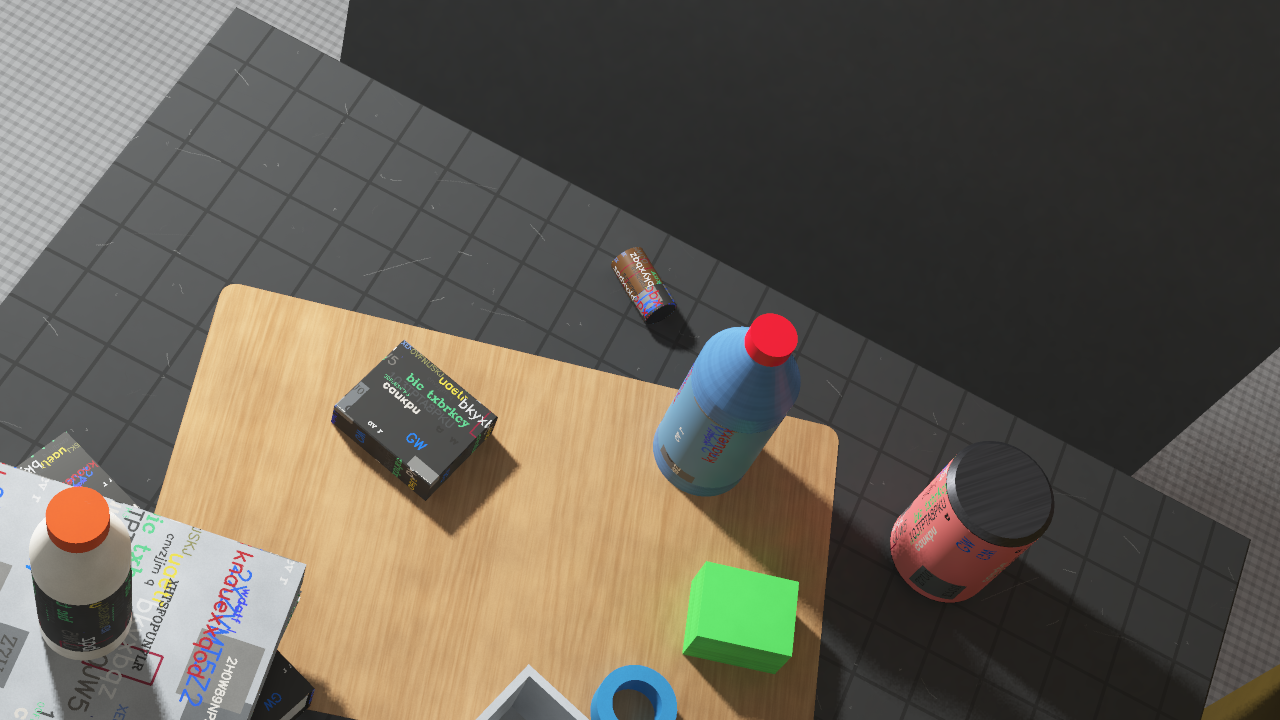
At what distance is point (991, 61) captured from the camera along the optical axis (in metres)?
1.385

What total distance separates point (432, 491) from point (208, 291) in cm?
20.6

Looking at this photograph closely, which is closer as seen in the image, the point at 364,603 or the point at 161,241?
the point at 364,603

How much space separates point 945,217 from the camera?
1.547m

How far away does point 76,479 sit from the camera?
108.4cm

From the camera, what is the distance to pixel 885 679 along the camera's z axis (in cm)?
118.9

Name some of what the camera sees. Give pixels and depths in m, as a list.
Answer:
- block (741, 618): 1.145 m
- box (414, 419): 1.167 m

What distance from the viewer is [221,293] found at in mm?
1205

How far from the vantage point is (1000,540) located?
1133 millimetres

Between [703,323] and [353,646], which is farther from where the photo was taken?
[703,323]

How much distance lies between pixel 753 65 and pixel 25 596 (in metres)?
0.762

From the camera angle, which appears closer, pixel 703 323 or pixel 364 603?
pixel 364 603

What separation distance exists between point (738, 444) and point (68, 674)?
0.427 metres

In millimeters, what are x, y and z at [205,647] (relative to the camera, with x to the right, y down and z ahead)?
(-244, 162, 1011)

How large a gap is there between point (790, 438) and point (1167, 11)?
1.332 feet

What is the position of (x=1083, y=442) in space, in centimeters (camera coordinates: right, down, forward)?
(42.3, 7.9, 171.6)

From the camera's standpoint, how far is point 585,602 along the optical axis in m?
1.164

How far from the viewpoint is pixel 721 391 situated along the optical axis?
43.91 inches
